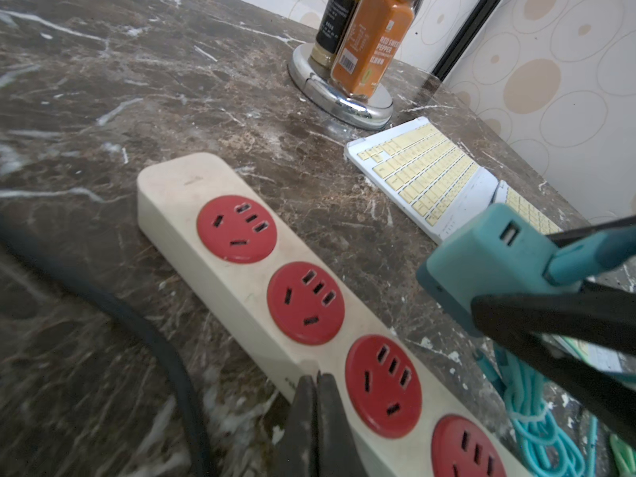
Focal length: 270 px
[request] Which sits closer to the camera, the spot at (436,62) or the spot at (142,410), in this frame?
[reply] The spot at (142,410) is closest.
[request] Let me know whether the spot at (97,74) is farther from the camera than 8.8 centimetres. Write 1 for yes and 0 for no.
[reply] 1
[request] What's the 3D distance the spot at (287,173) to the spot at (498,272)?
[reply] roughly 15.7 centimetres
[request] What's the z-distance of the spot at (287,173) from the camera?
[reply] 21.2 centimetres, roughly.
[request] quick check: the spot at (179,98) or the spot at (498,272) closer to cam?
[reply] Closer: the spot at (498,272)
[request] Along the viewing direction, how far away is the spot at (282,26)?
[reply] The spot at (282,26) sits about 41.2 centimetres away.
